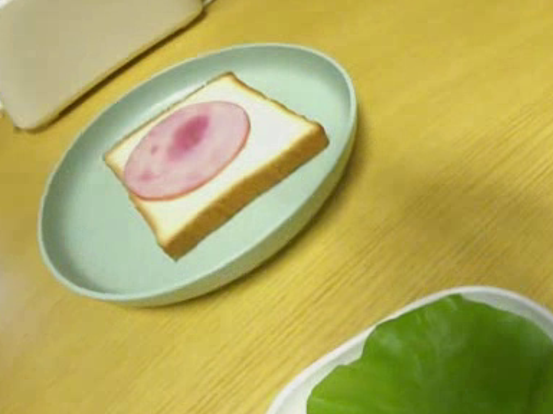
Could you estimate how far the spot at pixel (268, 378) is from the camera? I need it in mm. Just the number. 195
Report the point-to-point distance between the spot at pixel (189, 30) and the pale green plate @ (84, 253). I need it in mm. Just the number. 335
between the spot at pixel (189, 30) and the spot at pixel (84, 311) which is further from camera spot at pixel (189, 30)
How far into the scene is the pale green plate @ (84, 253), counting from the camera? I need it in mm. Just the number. 271
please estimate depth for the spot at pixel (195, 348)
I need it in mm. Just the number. 219
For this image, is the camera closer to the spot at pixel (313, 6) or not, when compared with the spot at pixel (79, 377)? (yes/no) No
